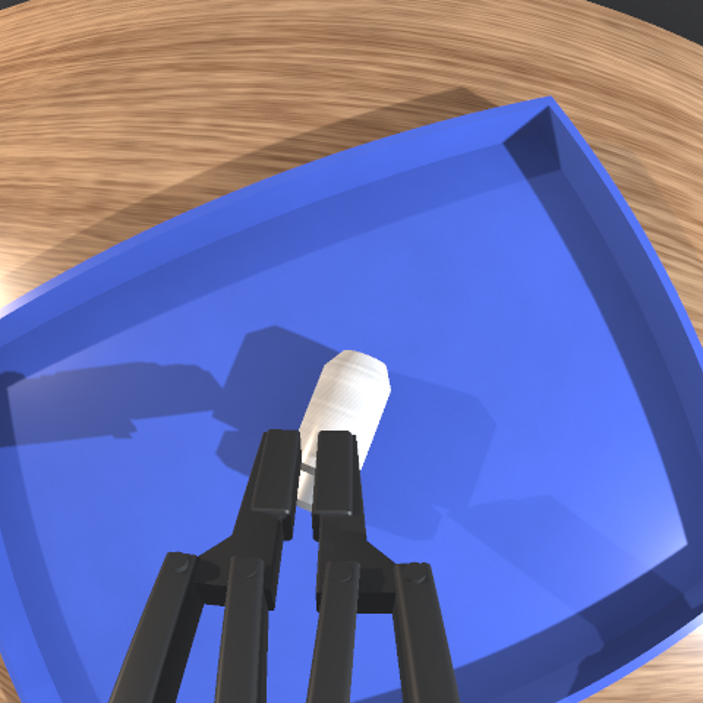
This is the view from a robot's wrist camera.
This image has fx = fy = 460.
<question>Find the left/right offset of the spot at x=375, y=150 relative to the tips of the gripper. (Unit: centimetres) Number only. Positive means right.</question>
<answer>+2.1</answer>
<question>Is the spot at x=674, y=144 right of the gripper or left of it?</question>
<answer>right</answer>
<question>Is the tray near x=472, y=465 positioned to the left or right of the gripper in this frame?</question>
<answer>right</answer>
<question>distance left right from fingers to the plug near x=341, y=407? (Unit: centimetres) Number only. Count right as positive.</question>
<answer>+0.9</answer>
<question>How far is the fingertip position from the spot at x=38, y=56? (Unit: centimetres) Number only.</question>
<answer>35.2</answer>
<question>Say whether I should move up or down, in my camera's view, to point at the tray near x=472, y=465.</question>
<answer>down</answer>
